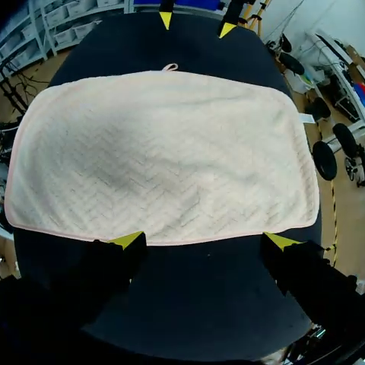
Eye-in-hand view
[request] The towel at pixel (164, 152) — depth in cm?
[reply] 24.7 cm
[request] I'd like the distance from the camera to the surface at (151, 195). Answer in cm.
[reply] 22.7 cm
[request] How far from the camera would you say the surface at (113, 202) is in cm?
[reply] 21.9 cm
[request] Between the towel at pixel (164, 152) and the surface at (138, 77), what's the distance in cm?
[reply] 18.4 cm
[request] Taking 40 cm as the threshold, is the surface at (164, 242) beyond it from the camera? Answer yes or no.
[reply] no
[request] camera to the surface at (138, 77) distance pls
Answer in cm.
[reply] 27.4 cm
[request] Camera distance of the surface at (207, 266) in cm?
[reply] 21.5 cm
